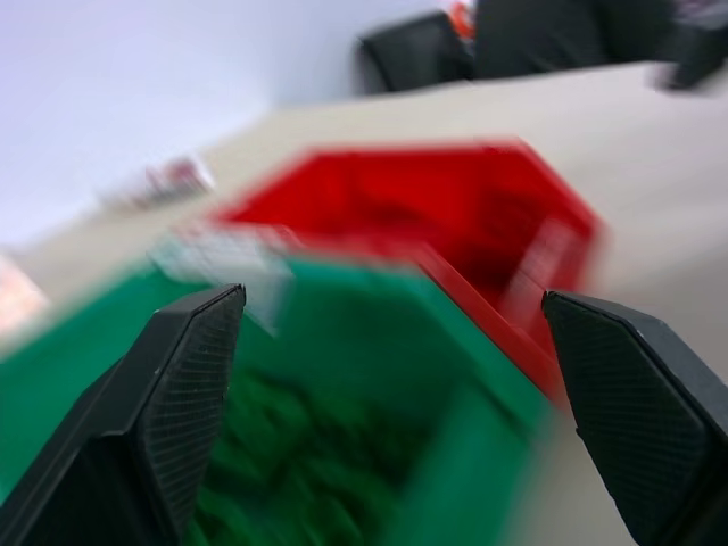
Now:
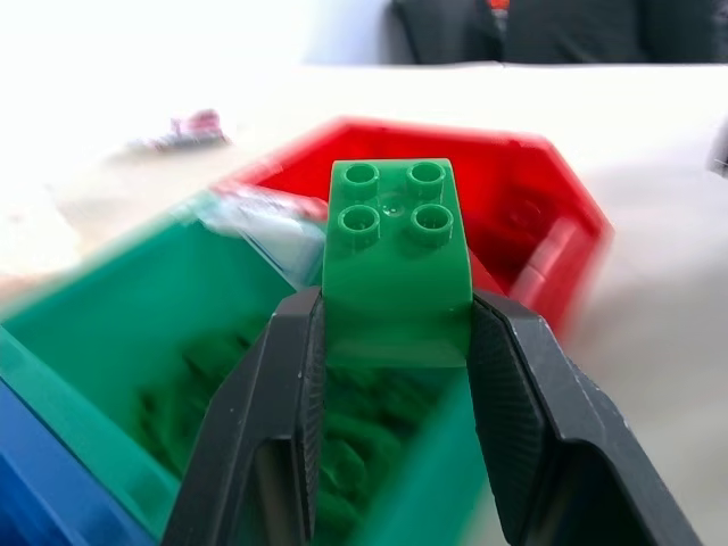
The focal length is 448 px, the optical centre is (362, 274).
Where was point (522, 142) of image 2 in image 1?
[499, 148]
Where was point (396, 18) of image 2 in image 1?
[367, 56]
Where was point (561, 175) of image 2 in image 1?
[542, 176]
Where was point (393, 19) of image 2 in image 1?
[364, 57]
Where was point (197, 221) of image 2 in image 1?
[156, 269]
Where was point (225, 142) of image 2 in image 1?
[205, 191]
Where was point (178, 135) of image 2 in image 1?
[155, 189]
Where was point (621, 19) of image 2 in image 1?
[583, 30]
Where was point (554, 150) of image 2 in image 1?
[533, 152]
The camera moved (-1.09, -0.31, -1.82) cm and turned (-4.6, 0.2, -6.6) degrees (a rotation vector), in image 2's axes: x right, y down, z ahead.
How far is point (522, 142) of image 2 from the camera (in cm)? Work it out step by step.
Same point in image 1: (499, 148)
Lens distortion: small
With the camera's turn undone = (499, 148) rotated by (4.6, -0.2, 6.6) degrees = (517, 126)
Disparity in y = 126 - 142 = -16 px
Pixels from centre = 126 - 274 = -148 px
Depth = (focal length * move down - pixels from centre * move ahead) / disparity = (448 * (-0.31) - (-148) * (-1.82)) / (-16) = (-138.88 - 269.36) / (-16) = -408.24 / (-16) = 25.5 cm
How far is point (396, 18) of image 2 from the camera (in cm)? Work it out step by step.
Same point in image 1: (367, 56)
Lens distortion: small
With the camera's turn undone = (367, 56) rotated by (4.6, -0.2, 6.6) degrees = (394, 12)
Disparity in y = 12 - 18 = -6 px, too small to triangulate
Depth ~ 93.3 cm
